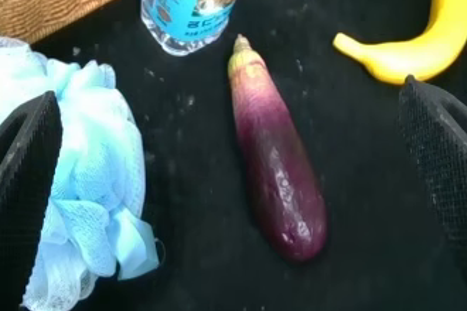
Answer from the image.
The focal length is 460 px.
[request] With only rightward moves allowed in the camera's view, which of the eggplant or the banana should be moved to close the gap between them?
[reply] the eggplant
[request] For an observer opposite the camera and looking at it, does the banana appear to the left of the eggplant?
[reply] yes
